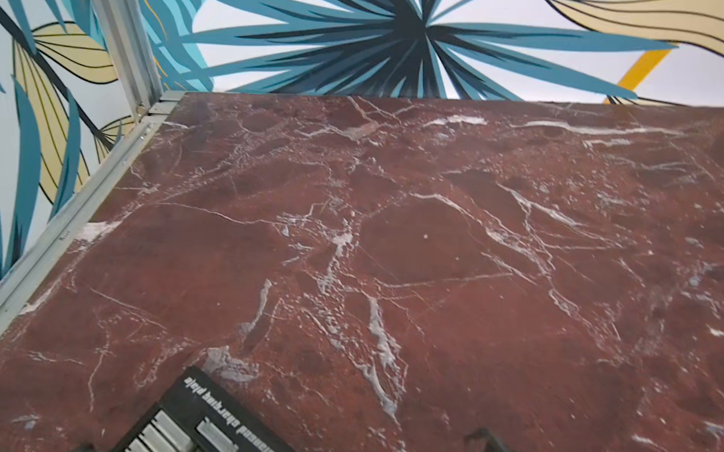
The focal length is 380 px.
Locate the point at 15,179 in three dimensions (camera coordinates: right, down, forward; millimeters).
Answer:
(-294, -38, 276)

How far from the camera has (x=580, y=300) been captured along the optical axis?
245 millimetres

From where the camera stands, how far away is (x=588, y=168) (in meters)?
0.335

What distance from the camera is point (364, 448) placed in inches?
6.85

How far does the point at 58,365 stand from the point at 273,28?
354mm

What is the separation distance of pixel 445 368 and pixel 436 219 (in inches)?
4.18

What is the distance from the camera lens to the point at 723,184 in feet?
1.082

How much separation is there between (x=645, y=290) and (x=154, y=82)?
0.488m

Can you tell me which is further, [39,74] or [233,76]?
[233,76]

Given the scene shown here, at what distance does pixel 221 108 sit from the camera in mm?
379

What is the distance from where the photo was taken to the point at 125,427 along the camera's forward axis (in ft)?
0.538

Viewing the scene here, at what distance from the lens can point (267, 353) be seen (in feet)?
0.656

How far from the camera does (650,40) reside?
16.25 inches

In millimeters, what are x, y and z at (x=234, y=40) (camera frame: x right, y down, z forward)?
(-141, -191, 407)

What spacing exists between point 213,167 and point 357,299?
0.563 ft

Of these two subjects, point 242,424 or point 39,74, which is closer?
point 242,424

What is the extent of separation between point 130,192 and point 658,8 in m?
0.477

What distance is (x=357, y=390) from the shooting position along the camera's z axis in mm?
193

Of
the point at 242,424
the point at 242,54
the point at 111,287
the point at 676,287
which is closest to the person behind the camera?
the point at 242,424

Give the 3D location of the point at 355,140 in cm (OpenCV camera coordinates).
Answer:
(-0.9, -7.0, 34.8)

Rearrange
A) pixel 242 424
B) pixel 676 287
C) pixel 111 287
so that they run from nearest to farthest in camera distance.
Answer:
pixel 242 424, pixel 111 287, pixel 676 287

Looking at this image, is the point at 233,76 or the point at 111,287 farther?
the point at 233,76

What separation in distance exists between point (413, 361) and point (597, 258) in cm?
14.0
